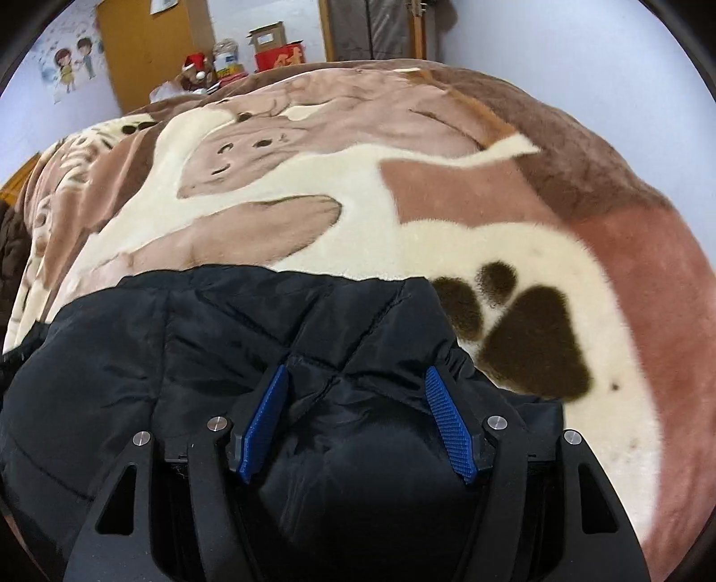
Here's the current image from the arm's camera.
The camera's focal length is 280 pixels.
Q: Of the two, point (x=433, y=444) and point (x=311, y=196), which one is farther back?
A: Point (x=311, y=196)
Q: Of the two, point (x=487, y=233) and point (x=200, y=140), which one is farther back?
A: Point (x=200, y=140)
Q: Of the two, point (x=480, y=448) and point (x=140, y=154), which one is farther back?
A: Point (x=140, y=154)
